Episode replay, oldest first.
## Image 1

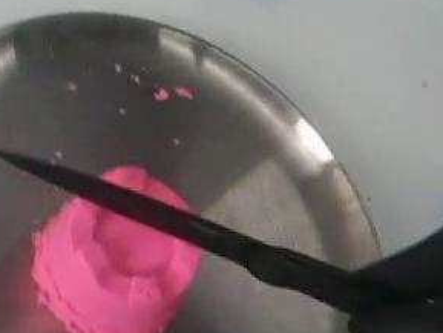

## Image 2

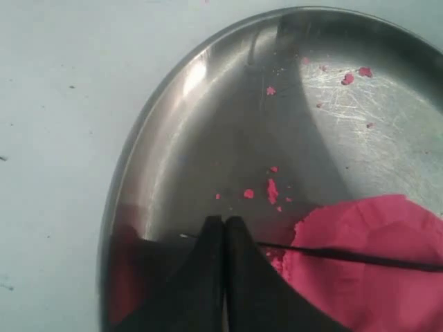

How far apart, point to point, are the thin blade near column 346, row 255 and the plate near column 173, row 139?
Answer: 0.082 m
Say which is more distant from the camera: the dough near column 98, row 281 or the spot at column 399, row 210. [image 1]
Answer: The spot at column 399, row 210
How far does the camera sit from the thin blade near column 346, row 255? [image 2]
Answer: 0.128 m
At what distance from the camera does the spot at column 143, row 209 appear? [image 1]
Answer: 0.297 m
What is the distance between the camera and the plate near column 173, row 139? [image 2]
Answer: 0.146 m
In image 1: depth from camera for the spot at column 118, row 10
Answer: 0.444 m
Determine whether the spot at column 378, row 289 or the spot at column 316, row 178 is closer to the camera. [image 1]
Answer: The spot at column 378, row 289
